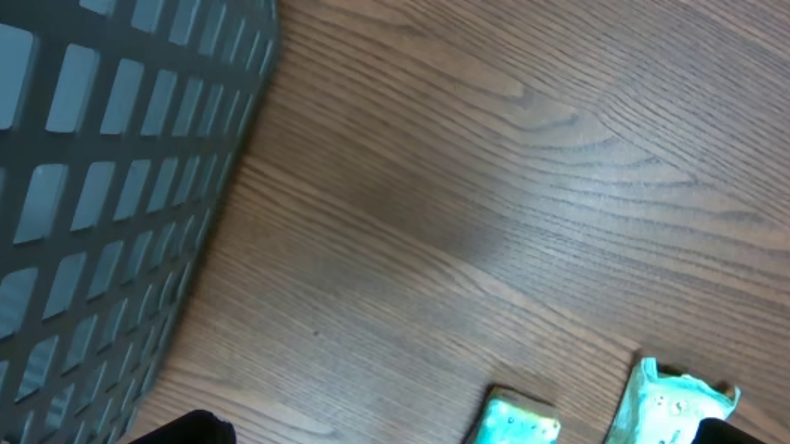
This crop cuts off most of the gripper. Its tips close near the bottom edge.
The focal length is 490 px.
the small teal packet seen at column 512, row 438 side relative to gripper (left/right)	Right
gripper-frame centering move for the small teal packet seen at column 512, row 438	Right 1.5 in and down 7.2 in
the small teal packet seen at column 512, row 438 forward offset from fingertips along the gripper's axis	7.1 in
